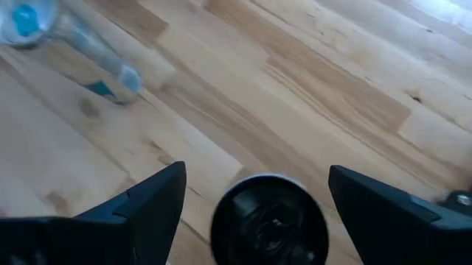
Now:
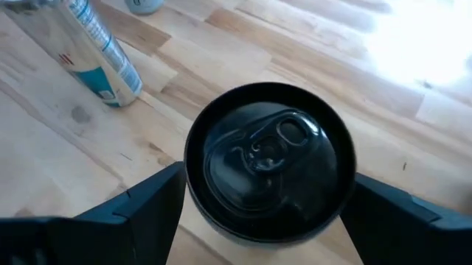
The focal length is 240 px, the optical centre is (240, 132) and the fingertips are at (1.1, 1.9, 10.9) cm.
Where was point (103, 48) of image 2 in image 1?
[101, 62]
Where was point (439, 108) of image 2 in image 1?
[423, 125]
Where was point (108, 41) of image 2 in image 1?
[105, 52]
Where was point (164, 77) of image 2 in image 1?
[162, 73]
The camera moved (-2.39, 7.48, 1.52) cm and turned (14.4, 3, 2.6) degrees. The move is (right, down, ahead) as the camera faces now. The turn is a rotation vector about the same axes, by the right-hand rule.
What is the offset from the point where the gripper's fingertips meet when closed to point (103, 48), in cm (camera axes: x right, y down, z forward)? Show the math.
Match in image 1: (101, 62)
Lens distortion: small
Without the rotation = (101, 62) rotated by (-14.4, -3, -2.6) degrees = (88, 130)
Disparity in y = 130 - 48 = 82 px
Pixels from centre = 130 - 132 = -2 px
Depth = (focal length * move down - pixels from centre * move ahead) / disparity = (240 * 7.48 - (-2) * 1.52) / 82 = (1795.2 - (-3.04)) / 82 = 1798.24 / 82 = 21.9 cm
Right of the camera ~ -12.6 cm
Down from the camera ~ -7.9 cm
Offset = (right, down, depth) - fingertips = (-12.6, -7.9, 21.9) - (1.1, 1.9, 10.9) = (-13.7, -9.8, 11.0) cm
Would the fingertips close on that exact spot? no
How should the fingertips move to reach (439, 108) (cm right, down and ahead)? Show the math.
Match in image 1: (423, 125)
Lens distortion: small
Without the rotation = (423, 125) rotated by (-14.4, -3, -2.6) degrees = (408, 177)
Disparity in y = 177 - 108 = 69 px
Pixels from centre = 177 - 132 = 45 px
Depth = (focal length * move down - pixels from centre * move ahead) / disparity = (240 * 7.48 - 45 * 1.52) / 69 = (1795.2 - 68.4) / 69 = 1726.8 / 69 = 25.0 cm
Right of the camera ~ 21.1 cm
Down from the camera ~ -2.6 cm
Offset = (right, down, depth) - fingertips = (21.1, -2.6, 25.0) - (1.1, 1.9, 10.9) = (20.0, -4.5, 14.1) cm
Would the fingertips close on that exact spot? no
